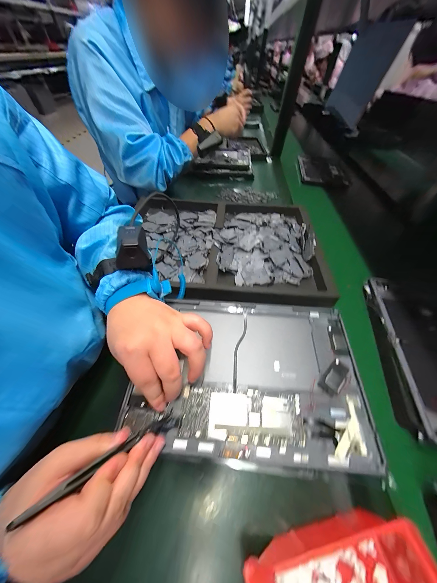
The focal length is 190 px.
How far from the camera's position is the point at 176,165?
500 mm

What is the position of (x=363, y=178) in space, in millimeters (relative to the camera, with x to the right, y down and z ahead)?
(597, -466, 796)

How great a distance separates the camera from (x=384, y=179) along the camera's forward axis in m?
0.95

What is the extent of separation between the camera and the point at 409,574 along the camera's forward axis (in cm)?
16.7

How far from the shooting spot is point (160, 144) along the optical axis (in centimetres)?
48.1

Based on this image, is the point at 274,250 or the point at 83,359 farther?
the point at 274,250

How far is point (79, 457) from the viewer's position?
0.513ft

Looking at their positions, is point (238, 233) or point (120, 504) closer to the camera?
point (120, 504)

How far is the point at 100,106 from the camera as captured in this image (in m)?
0.43

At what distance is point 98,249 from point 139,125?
0.40 m

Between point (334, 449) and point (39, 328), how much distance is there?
0.995 ft

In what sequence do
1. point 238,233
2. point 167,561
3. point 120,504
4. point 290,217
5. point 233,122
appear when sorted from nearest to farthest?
point 120,504, point 167,561, point 238,233, point 290,217, point 233,122

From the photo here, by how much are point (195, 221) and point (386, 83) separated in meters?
1.78

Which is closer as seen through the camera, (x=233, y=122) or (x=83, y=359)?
(x=83, y=359)

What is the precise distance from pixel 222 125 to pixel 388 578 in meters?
0.87

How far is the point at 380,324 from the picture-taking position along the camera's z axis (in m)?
0.32

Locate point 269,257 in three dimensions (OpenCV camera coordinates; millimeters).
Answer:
(103, -69, 389)

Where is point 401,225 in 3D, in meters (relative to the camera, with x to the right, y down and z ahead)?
(0.804, -0.289, 0.849)

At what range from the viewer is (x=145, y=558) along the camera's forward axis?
0.596 ft

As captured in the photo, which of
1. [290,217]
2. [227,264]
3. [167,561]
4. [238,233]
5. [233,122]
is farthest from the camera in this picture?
[233,122]

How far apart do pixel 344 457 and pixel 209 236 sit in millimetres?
397

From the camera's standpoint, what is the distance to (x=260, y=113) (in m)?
1.20

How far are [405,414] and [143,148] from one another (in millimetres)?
678
